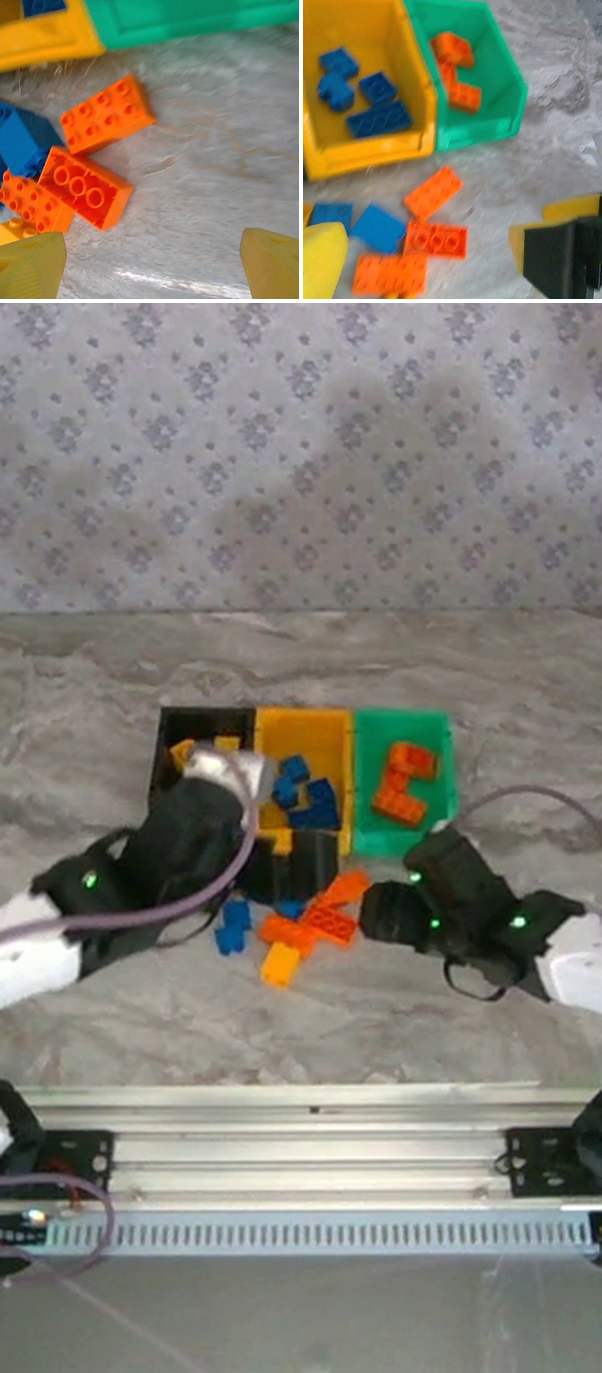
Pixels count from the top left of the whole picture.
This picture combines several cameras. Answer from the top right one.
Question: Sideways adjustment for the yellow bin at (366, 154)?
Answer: left by 105 mm

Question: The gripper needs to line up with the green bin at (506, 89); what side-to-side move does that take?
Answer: right by 39 mm

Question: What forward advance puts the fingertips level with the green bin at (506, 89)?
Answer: 265 mm

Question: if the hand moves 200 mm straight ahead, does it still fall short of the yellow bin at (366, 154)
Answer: no

